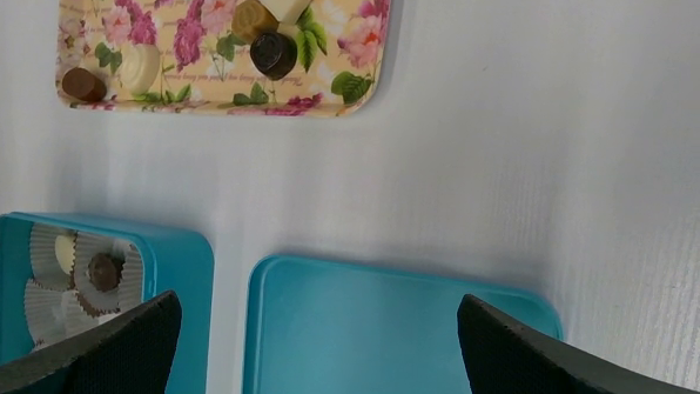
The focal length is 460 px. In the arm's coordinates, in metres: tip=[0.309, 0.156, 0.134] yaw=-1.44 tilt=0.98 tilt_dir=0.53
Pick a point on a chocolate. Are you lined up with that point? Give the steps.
Chocolate: pixel (80, 85)
Going straight down, the gripper lands at: (428, 282)
Error right in the image ≈ -0.274 m
Error up in the image ≈ 0.148 m
Image right, in the arm's axes = (cos(yaw), sin(yaw)) = (cos(-1.44), sin(-1.44)) = (0.130, -0.991)
Image up, in the arm's axes = (-sin(yaw), cos(yaw)) = (0.991, 0.130)
Move = error right × image right + error up × image up = -0.274 × (0.130, -0.991) + 0.148 × (0.991, 0.130) = (0.111, 0.291) m
New position = tip + move = (0.309, 0.156) + (0.111, 0.291) = (0.420, 0.447) m
Distance to move = √(0.111² + 0.291²) = 0.311 m
Lined up (within 0.02 m)? 0.311 ≥ 0.02, so no
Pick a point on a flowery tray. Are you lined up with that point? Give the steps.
Flowery tray: pixel (176, 9)
Going straight down, the gripper lands at: (428, 282)
Error right in the image ≈ -0.181 m
Error up in the image ≈ 0.190 m
Image right, in the arm's axes = (cos(yaw), sin(yaw)) = (cos(-1.44), sin(-1.44)) = (0.130, -0.991)
Image up, in the arm's axes = (-sin(yaw), cos(yaw)) = (0.991, 0.130)
Move = error right × image right + error up × image up = -0.181 × (0.130, -0.991) + 0.190 × (0.991, 0.130) = (0.165, 0.204) m
New position = tip + move = (0.309, 0.156) + (0.165, 0.204) = (0.474, 0.360) m
Distance to move = √(0.165² + 0.204²) = 0.262 m
Lined up (within 0.02 m)? 0.262 ≥ 0.02, so no
